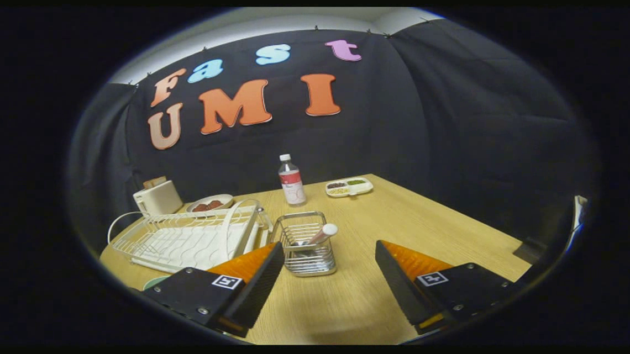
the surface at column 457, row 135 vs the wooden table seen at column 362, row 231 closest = wooden table seen at column 362, row 231
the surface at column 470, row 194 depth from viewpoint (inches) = 23.9
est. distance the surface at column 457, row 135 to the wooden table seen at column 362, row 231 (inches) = 28.0
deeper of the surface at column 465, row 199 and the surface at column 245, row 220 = surface at column 465, row 199
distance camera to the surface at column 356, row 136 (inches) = 30.3
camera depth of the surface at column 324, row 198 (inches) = 22.2
